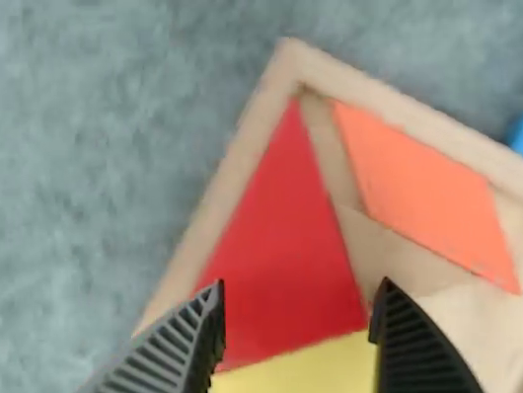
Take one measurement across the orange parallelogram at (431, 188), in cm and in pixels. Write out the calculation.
Real size ~ 2.3 cm
Opposite edges: (405, 236), (448, 158)
Size in the image = sqrt((448 - 405)**2 + (236 - 158)**2) = 89 px
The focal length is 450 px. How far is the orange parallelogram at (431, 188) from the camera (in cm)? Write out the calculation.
Depth = focal length * real size / size in the image = 450 * 2.3 / 89 = 11.6 cm
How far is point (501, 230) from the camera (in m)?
0.118
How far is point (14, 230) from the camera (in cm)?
12.4
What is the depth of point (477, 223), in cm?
11.7
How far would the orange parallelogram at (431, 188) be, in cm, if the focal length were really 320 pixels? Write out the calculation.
Depth = focal length * real size / size in the image = 320 * 2.3 / 89 = 8.3 cm
